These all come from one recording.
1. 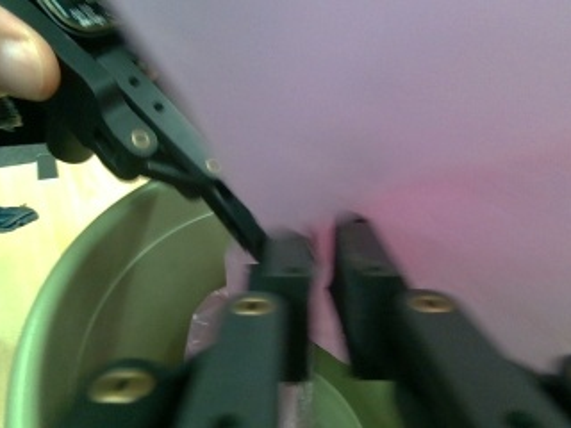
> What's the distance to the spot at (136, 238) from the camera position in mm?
178
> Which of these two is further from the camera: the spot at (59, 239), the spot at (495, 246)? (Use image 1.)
spot at (59, 239)
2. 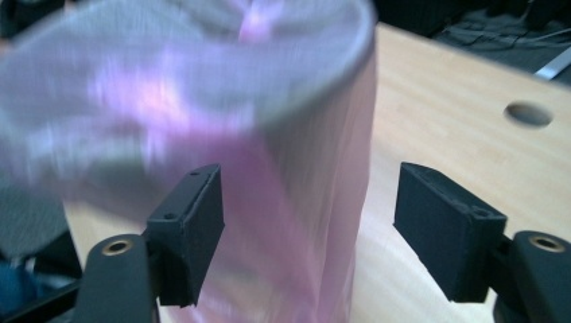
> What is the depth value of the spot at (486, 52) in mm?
1556
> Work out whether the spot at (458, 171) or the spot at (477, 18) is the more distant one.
spot at (477, 18)
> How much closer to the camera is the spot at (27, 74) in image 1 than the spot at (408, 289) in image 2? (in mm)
151
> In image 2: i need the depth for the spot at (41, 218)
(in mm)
1140
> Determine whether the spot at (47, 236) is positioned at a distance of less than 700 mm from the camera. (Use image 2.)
no
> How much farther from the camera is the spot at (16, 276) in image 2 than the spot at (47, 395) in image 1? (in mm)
189
